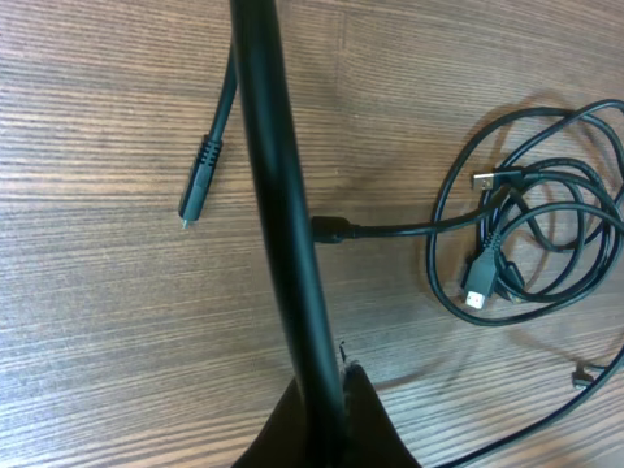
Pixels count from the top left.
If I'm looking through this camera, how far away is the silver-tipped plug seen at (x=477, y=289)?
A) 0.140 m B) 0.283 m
B
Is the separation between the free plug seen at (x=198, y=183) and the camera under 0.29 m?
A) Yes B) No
A
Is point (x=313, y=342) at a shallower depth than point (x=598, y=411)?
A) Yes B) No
A
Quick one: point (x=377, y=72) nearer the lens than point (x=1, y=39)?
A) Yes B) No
B
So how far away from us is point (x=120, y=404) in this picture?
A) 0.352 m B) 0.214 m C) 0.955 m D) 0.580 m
B
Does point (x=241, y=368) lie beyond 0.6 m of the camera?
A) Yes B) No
B
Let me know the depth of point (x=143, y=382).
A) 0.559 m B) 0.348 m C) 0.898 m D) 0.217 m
D
